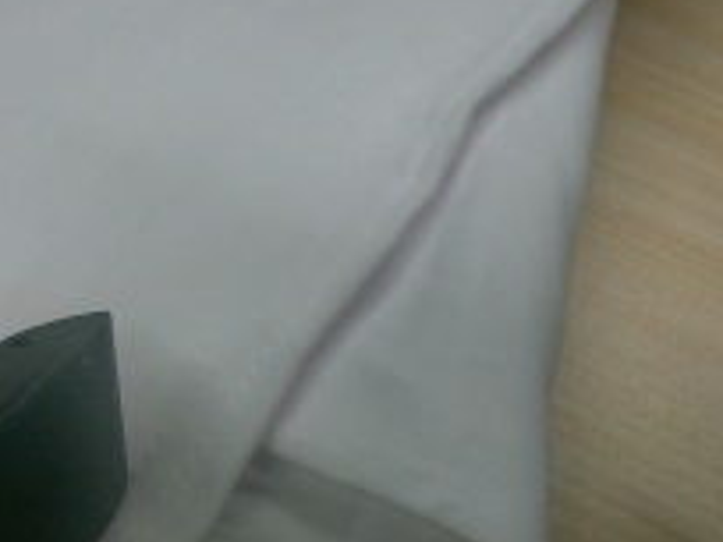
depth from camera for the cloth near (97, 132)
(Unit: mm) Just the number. 111
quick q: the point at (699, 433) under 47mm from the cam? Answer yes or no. no
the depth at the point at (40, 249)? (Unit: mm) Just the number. 103
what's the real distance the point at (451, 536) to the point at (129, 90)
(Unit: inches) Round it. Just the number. 3
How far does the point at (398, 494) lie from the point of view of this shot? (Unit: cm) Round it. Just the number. 9
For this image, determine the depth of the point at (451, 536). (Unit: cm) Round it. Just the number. 9
